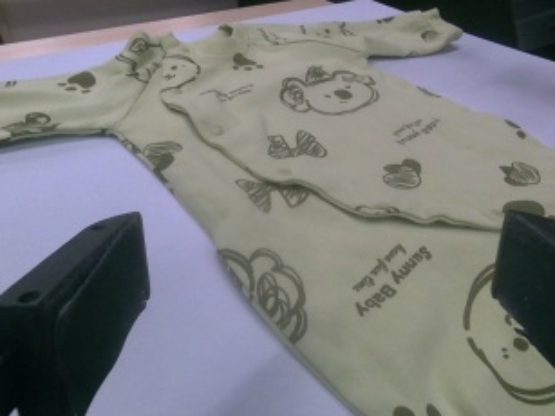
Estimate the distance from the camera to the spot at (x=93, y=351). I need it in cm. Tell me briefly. I'd say 7.2 cm.
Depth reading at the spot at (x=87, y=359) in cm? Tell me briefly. Close to 7.0 cm.
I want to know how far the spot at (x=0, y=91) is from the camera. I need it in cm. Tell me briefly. Around 27.5 cm.
